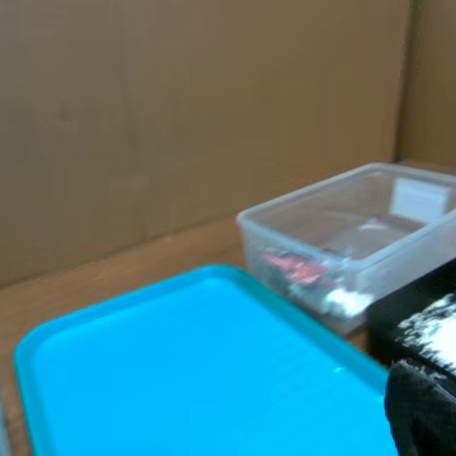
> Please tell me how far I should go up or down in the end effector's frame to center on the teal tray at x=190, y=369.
down: 24.4 centimeters
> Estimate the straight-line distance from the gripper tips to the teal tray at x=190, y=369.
34.7 centimeters
